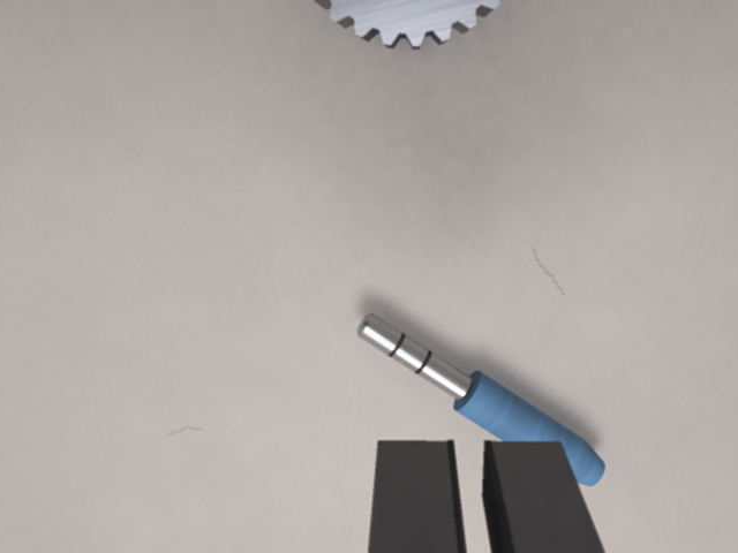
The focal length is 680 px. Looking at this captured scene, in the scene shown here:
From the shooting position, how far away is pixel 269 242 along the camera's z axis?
0.525 feet

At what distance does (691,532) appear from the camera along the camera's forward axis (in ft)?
0.575

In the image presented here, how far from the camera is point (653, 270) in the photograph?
0.512ft

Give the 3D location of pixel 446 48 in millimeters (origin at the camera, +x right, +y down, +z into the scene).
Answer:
(17, -49, 145)

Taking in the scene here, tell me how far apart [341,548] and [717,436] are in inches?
3.99

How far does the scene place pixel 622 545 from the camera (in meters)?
0.177

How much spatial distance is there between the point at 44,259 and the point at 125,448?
0.052 metres

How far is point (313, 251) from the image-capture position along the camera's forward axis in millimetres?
160

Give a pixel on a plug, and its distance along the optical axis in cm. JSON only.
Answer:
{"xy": [483, 399], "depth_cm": 15.6}

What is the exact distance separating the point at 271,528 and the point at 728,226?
13.6 centimetres

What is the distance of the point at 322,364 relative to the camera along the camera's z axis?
16.8 centimetres

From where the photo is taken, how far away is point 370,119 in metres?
0.151

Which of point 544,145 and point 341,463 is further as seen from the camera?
point 341,463

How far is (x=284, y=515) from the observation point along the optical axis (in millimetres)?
181

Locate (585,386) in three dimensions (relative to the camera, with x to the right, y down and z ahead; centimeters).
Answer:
(5.3, 2.7, 16.5)

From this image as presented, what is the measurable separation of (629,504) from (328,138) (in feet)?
0.393
